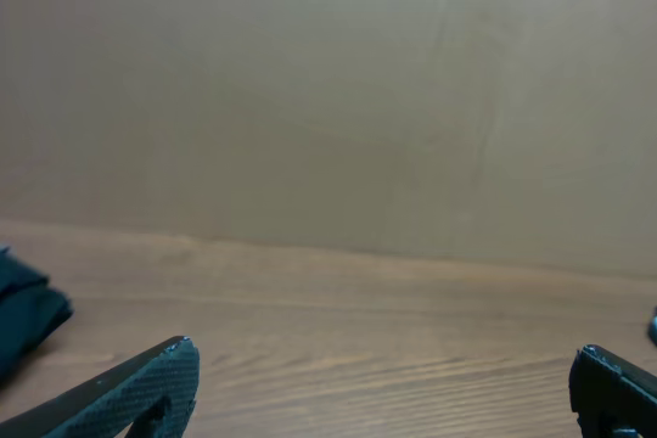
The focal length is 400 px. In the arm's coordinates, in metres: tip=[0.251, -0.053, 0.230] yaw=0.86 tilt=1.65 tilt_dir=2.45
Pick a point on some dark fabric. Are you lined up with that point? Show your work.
Dark fabric: pixel (34, 308)
Going straight down, the gripper lands: below the image
Offset right in the image: about -0.249 m
Offset up in the image: about 0.193 m
Image right, in the arm's axes = (cos(yaw), sin(yaw)) = (cos(0.86), sin(0.86)) = (0.652, 0.758)
Image up, in the arm's axes = (-sin(yaw), cos(yaw)) = (-0.758, 0.652)
Move = offset right * image right + offset up * image up = -0.249 * (0.652, 0.758) + 0.193 * (-0.758, 0.652) = (-0.309, -0.063) m
Goal = tip + move = (0.251, -0.053) + (-0.309, -0.063) = (-0.058, -0.116) m
Distance to move = sqrt((-0.309)^2 + (-0.063)^2) = 0.315 m
Lined up (within 0.02 m)? 0.315 >= 0.02, so no
